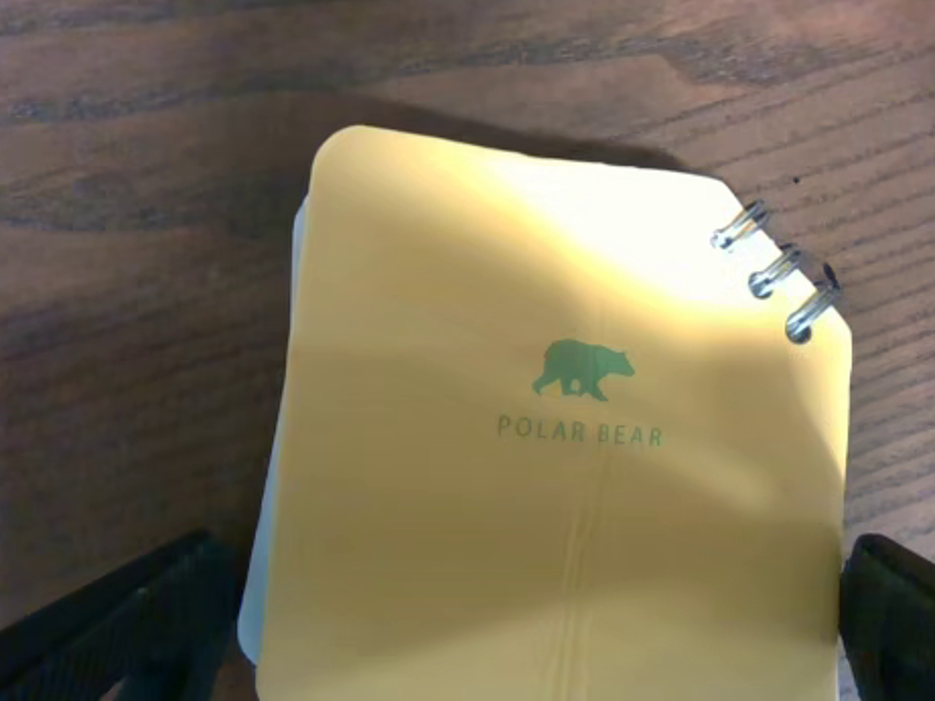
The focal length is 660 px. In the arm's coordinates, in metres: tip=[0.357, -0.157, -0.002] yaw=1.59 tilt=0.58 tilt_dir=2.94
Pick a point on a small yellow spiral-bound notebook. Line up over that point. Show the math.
Small yellow spiral-bound notebook: pixel (564, 430)
Going straight down, the gripper lands at: (525, 570)
Error right in the picture ≈ 0.004 m
Error up in the picture ≈ 0.020 m
Picture right, in the arm's axes = (cos(yaw), sin(yaw)) = (cos(1.59), sin(1.59)) = (-0.019, 1.000)
Picture up, in the arm's axes = (-sin(yaw), cos(yaw)) = (-1.000, -0.019)
Move = error right × picture right + error up × picture up = 0.004 × (-0.019, 1.000) + 0.020 × (-1.000, -0.019) = (-0.020, 0.004) m
New position = tip + move = (0.357, -0.157) + (-0.020, 0.004) = (0.337, -0.153) m
Distance to move = √((-0.020)² + 0.004²) = 0.02040 m
Lined up before the move (within 0.02 m)? 0.02040 ≥ 0.02, so no
